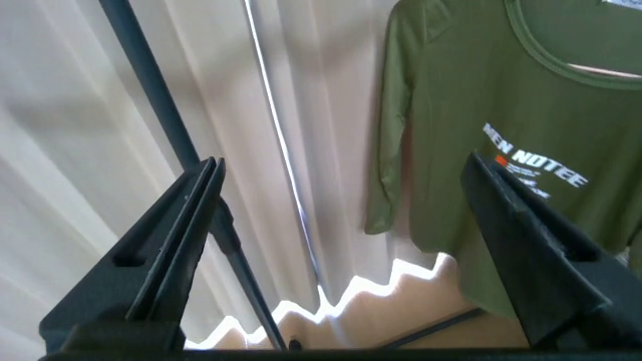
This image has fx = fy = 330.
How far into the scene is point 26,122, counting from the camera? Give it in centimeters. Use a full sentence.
Point 26,122 is at a depth of 45.3 cm.
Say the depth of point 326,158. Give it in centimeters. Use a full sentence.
Relative to the camera, point 326,158 sits at a depth of 64.6 cm.
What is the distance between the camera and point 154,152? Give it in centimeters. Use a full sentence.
Point 154,152 appears at a camera distance of 53.4 cm.
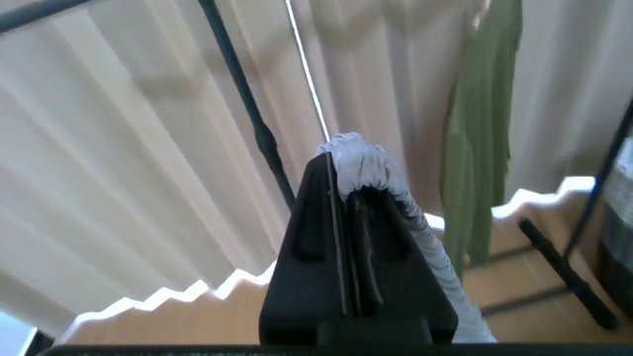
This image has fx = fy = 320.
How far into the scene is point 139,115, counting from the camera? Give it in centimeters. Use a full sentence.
Point 139,115 is at a depth of 72.1 cm.
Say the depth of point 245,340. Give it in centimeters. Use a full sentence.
Relative to the camera, point 245,340 sits at a depth of 113.3 cm.
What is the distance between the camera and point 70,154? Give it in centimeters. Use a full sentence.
Point 70,154 appears at a camera distance of 76.8 cm.
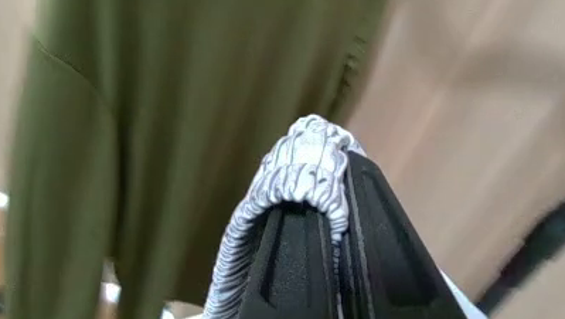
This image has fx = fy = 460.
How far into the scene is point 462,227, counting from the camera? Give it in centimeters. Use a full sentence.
Point 462,227 is at a depth of 69.4 cm.
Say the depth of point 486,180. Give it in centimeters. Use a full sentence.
Relative to the camera, point 486,180 sits at a depth of 64.7 cm.
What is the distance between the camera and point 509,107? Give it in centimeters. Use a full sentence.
Point 509,107 appears at a camera distance of 58.7 cm.
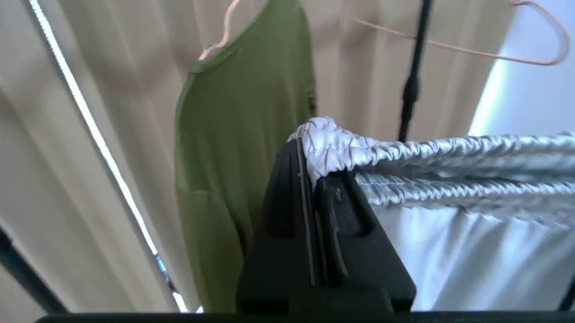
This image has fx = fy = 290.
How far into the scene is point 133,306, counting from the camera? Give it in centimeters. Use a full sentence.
Point 133,306 is at a depth of 84.2 cm.
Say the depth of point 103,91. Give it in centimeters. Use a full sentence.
Relative to the camera, point 103,91 sits at a depth of 52.6 cm.
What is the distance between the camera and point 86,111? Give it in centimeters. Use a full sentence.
Point 86,111 appears at a camera distance of 53.0 cm.
